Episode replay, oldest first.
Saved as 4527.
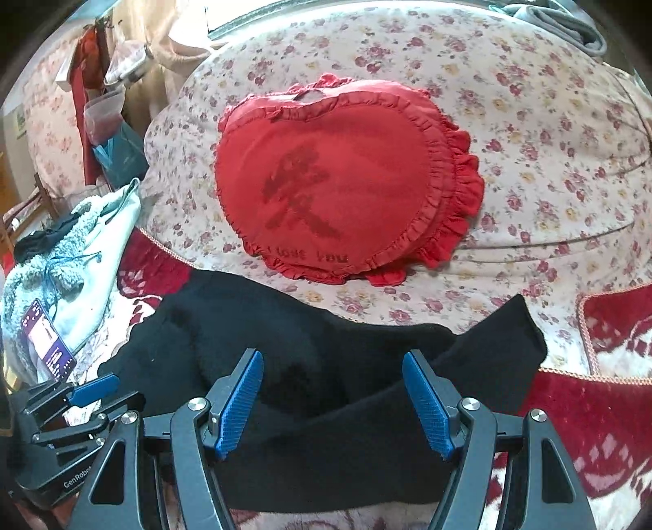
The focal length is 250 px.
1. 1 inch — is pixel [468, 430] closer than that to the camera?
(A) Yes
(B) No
(B)
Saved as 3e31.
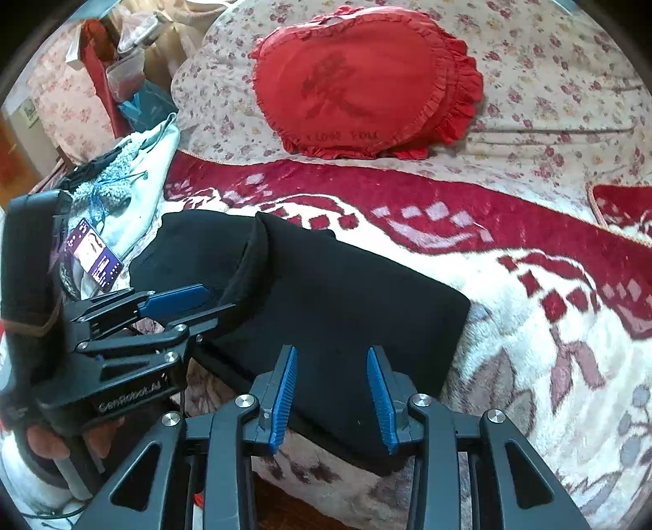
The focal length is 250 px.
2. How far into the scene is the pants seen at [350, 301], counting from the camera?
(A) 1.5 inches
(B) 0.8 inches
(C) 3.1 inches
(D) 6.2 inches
(D)
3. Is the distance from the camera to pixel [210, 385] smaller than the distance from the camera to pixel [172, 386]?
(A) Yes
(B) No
(B)
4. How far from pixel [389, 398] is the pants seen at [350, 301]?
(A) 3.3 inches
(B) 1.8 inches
(A)
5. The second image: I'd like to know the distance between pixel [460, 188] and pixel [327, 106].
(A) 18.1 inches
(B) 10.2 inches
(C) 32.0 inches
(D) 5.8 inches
(B)
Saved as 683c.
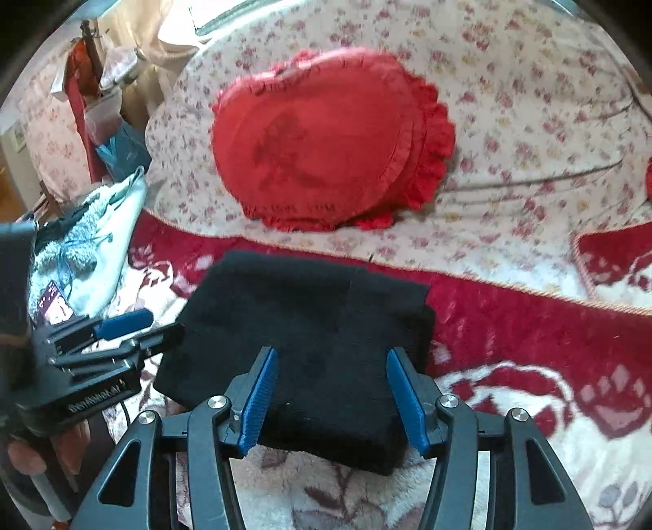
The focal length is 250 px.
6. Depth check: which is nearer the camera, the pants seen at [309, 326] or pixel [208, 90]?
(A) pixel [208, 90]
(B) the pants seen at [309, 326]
(B)
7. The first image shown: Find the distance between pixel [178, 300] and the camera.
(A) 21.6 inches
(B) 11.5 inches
(B)
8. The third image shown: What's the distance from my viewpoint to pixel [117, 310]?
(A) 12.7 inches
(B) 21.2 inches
(A)
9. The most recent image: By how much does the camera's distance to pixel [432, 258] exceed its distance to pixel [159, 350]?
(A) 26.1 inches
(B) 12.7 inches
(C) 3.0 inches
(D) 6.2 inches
(D)
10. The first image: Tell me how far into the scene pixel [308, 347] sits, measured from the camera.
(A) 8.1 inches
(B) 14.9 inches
(A)
